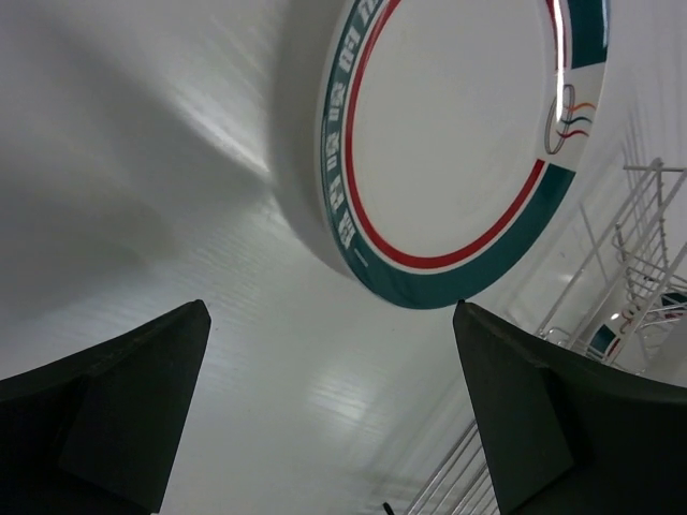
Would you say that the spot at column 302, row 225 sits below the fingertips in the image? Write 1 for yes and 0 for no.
0
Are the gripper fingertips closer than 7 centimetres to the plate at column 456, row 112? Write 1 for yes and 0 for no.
0
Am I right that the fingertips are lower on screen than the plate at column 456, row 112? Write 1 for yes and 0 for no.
1
